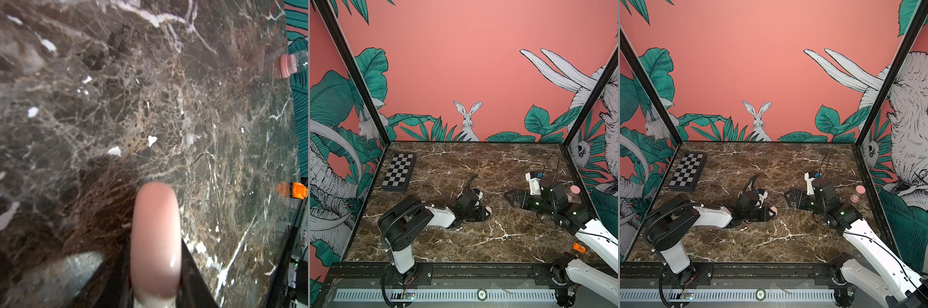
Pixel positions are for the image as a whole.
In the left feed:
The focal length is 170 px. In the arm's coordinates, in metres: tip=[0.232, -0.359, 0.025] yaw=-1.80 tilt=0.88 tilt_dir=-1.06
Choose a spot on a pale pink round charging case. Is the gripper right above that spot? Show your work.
Pale pink round charging case: pixel (154, 240)
Going straight down, the gripper lands at: (136, 240)
Error right in the picture ≈ -0.019 m, after correcting for the viewing angle (in raw pixels, the point is right of the landing spot)
Error up in the picture ≈ 0.016 m
Picture right, in the arm's axes = (cos(yaw), sin(yaw)) = (cos(-1.80), sin(-1.80)) = (-0.227, -0.974)
Picture up, in the arm's axes = (-sin(yaw), cos(yaw)) = (0.974, -0.227)
Move = error right × picture right + error up × picture up = -0.019 × (-0.227, -0.974) + 0.016 × (0.974, -0.227) = (0.020, 0.015) m
Goal = tip + move = (0.232, -0.359) + (0.020, 0.015) = (0.252, -0.344) m
Distance to move = √(0.020² + 0.015²) = 0.025 m
Lined up (within 0.02 m)? 0.025 ≥ 0.02, so no
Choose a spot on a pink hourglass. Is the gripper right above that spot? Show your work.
Pink hourglass: pixel (303, 60)
Going straight down, the gripper lands at: (136, 240)
Error right in the picture ≈ 0.361 m
Error up in the picture ≈ 0.225 m
Picture right, in the arm's axes = (cos(yaw), sin(yaw)) = (cos(-1.80), sin(-1.80)) = (-0.227, -0.974)
Picture up, in the arm's axes = (-sin(yaw), cos(yaw)) = (0.974, -0.227)
Move = error right × picture right + error up × picture up = 0.361 × (-0.227, -0.974) + 0.225 × (0.974, -0.227) = (0.137, -0.403) m
Goal = tip + move = (0.232, -0.359) + (0.137, -0.403) = (0.369, -0.762) m
Distance to move = √(0.137² + (-0.403)²) = 0.426 m
Lined up (within 0.02 m)? 0.426 ≥ 0.02, so no
